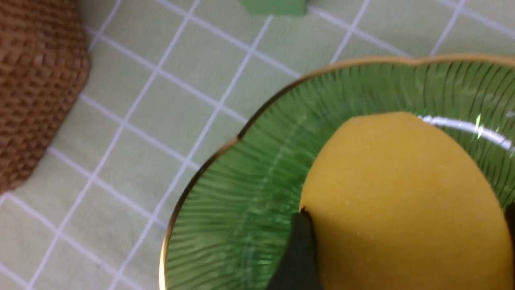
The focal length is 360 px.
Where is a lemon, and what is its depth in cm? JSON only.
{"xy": [402, 201], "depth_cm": 9.6}
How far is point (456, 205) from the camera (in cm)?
9.2
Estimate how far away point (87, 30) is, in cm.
26.6
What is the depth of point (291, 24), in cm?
24.4
